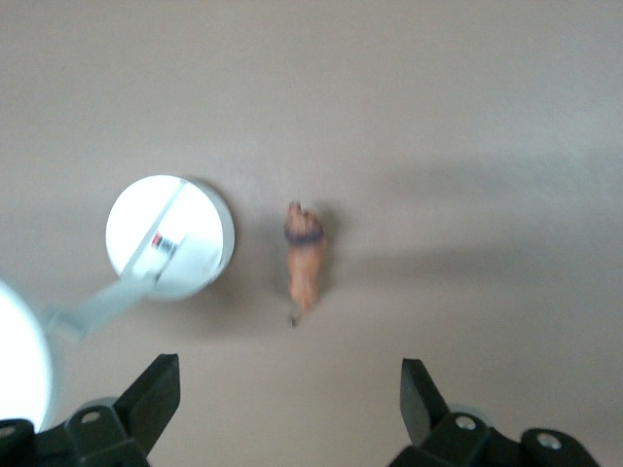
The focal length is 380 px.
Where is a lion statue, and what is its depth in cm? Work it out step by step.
Position in the image: (304, 255)
Opposite edges: (288, 259), (324, 256)
Size in pixels = sqrt((324 - 288)^2 + (259 - 256)^2) = 36 px
Physical size ≈ 3.3 cm
Distance from the camera = focal length * physical size / size in pixels = 380 * 3.3 / 36 = 34.8 cm
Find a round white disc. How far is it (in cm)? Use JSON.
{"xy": [170, 237], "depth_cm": 36.6}
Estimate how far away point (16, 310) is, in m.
0.18
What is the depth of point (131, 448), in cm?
8.5
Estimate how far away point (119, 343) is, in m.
0.42
